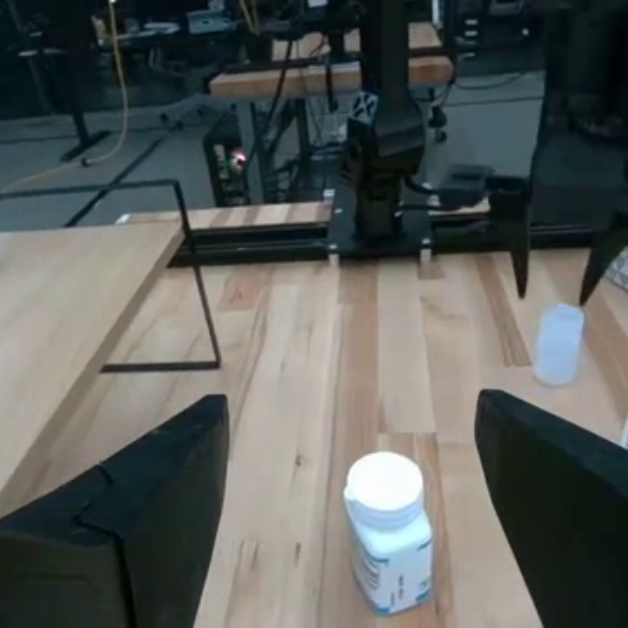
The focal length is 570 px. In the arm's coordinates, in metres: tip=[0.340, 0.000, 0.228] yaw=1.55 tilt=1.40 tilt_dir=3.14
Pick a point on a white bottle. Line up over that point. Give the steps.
White bottle: at (384, 494)
Going straight down, the gripper lands: below the picture
Gap right in the picture: about 0.020 m
Gap up in the picture: about 0.119 m
Picture right, in the arm's axes = (cos(yaw), sin(yaw)) = (cos(1.55), sin(1.55)) = (0.021, 1.000)
Picture up, in the arm's axes = (-sin(yaw), cos(yaw)) = (-1.000, 0.021)
Move = gap right * picture right + gap up * picture up = 0.020 * (0.021, 1.000) + 0.119 * (-1.000, 0.021) = (-0.119, 0.022) m
Goal = tip + move = (0.340, 0.000) + (-0.119, 0.022) = (0.221, 0.022) m
Length of the move = sqrt((-0.119)^2 + 0.022^2) = 0.121 m
Lined up before the move (within 0.02 m)? 0.121 >= 0.02, so no
